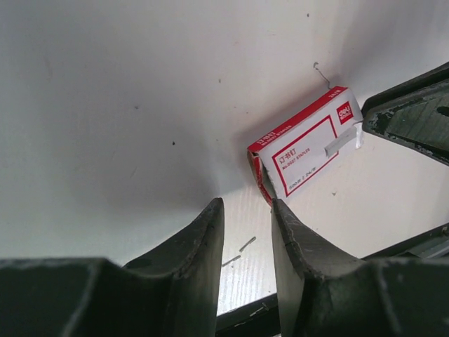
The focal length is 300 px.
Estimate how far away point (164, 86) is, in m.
0.120
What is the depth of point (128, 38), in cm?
10.7
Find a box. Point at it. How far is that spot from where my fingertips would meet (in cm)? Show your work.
Where the fingertips would meet: at (247, 206), depth ≈ 14.9 cm
Box: at (299, 150), depth ≈ 15.4 cm
Ahead = object depth − fingertip depth = 15.4 − 14.9 = 0.5 cm
Right of the fingertips ≈ 2.7 cm
Down from the fingertips ≈ -2.8 cm
Total distance = √(ahead² + right² + down²) = √(0.5² + 2.7² + (-2.8)²) = 3.9 cm
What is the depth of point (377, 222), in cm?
26.1
